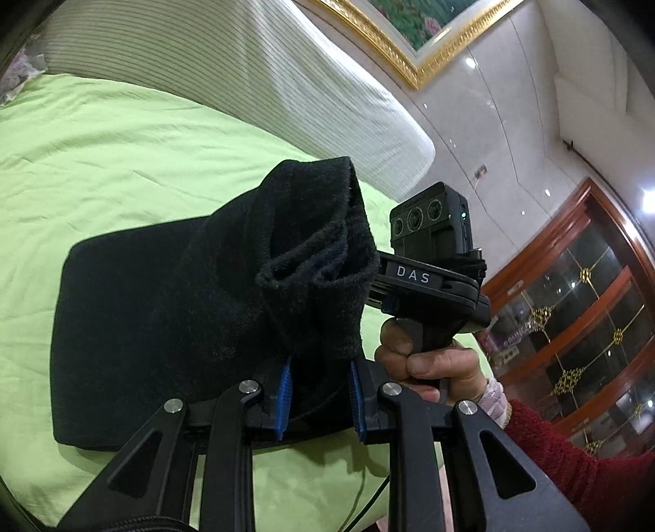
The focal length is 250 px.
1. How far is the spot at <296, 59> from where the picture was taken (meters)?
0.470 m
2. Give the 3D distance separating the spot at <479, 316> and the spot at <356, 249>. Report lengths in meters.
0.095 m
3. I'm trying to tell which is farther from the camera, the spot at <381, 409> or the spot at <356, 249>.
the spot at <356, 249>
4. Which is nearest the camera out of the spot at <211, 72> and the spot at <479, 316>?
the spot at <479, 316>
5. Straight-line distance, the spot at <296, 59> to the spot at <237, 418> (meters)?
0.722 m
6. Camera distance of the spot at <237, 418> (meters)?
0.063 m
